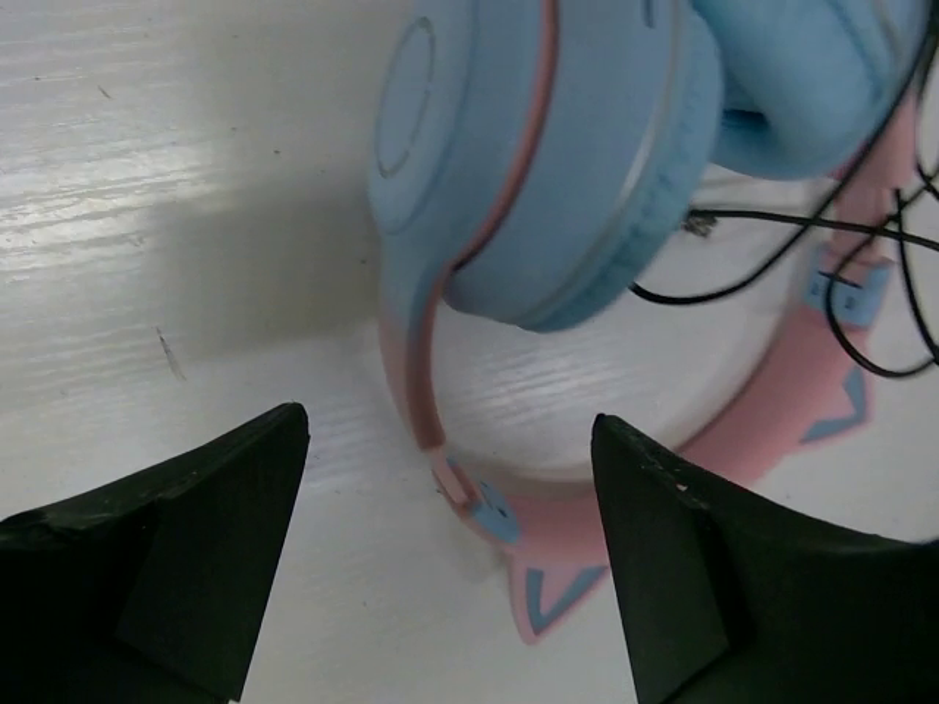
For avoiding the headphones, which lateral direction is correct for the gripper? left
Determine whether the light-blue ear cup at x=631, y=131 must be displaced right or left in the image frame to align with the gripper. left
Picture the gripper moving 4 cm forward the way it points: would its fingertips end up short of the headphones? no
